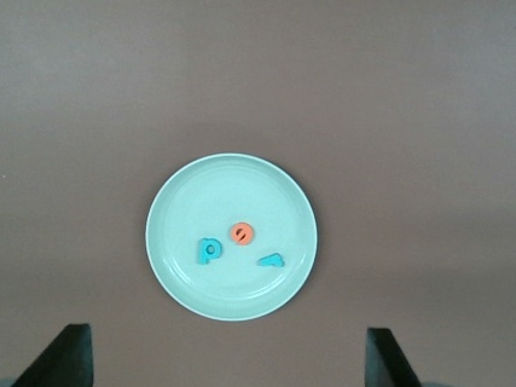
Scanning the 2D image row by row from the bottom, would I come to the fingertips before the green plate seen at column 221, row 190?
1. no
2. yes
2

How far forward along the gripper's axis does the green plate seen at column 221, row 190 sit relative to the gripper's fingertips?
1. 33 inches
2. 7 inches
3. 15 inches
3

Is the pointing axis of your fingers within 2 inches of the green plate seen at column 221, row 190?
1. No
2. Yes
2

